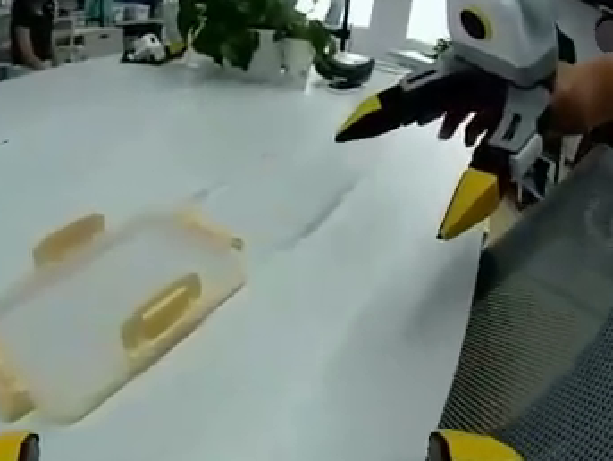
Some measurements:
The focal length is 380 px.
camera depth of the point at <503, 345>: 255 mm
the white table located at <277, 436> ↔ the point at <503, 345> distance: 188 mm
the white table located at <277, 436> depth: 170 mm
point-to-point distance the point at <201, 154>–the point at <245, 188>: 95 mm
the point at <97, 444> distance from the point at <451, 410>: 199 mm
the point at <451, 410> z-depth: 200 mm
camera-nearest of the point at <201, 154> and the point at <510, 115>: the point at <510, 115>
